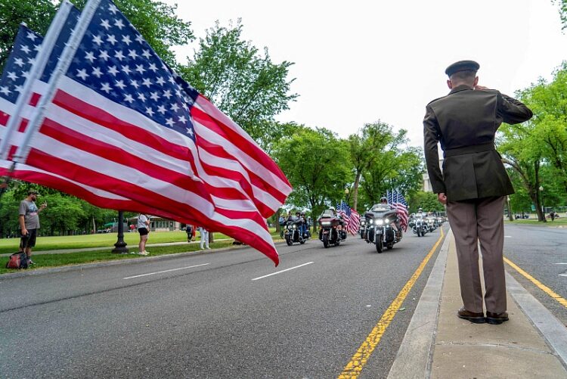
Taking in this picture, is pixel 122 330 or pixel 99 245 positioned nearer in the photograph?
pixel 122 330

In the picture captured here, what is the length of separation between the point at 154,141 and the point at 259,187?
3.53 feet

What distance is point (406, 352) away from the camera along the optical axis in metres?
3.16

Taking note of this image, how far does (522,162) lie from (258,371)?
61029 mm

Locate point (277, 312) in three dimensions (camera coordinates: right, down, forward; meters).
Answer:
(-0.07, 1.60, 5.04)

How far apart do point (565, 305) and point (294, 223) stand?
51.8ft

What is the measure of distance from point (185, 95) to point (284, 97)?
2122 centimetres

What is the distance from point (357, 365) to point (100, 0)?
3119 millimetres

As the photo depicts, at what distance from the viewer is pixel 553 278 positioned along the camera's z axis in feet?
22.3

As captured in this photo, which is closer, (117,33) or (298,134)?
(117,33)

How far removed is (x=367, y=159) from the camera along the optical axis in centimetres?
5075

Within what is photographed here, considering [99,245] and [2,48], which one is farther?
[99,245]

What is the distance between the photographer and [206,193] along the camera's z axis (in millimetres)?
2648

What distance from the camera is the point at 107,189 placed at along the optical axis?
2.31 m

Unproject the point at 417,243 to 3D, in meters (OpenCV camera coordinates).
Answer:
(5.81, 2.36, 16.77)

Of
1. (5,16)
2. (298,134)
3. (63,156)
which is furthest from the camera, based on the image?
(298,134)

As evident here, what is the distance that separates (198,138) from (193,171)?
0.31 meters

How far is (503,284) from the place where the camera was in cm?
359

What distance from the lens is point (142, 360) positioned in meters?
3.40

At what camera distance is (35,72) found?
1945mm

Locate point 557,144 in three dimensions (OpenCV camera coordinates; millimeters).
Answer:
(29907, -4868, 42250)

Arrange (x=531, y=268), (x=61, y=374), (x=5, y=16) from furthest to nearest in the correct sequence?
1. (x=5, y=16)
2. (x=531, y=268)
3. (x=61, y=374)

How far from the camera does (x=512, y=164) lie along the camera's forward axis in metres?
49.3
